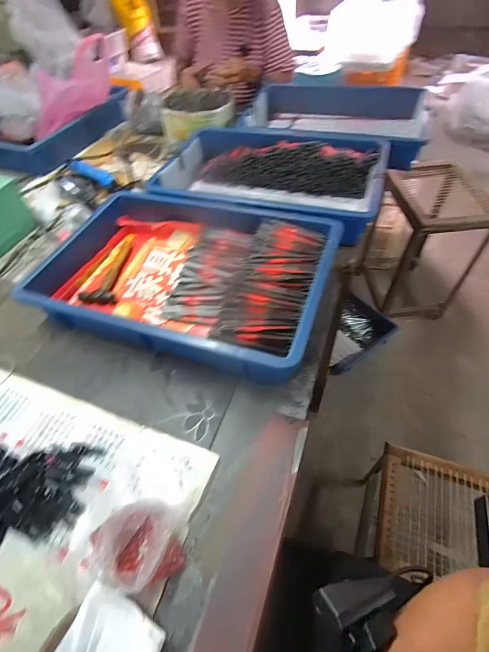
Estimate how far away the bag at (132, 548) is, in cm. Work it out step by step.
Opposite edges: (91, 548), (183, 548)
True size ≈ 9.1 cm
Apparent size = 183 − 91 = 92 px
Focal length ≈ 330 px
Distance = focal length × true size / apparent size = 330 × 9.1 / 92 = 32.6 cm
